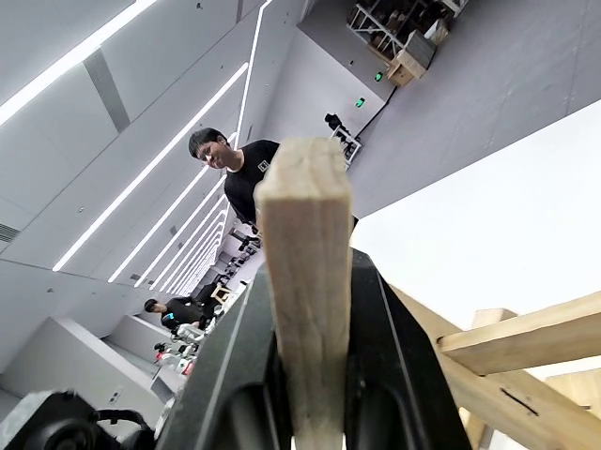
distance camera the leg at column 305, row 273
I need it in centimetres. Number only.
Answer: 5.5
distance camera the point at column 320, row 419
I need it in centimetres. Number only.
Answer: 7.0
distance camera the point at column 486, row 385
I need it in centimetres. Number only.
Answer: 15.1
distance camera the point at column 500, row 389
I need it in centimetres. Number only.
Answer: 15.3
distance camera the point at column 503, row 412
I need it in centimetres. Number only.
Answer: 14.9
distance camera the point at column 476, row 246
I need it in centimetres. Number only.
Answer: 38.7
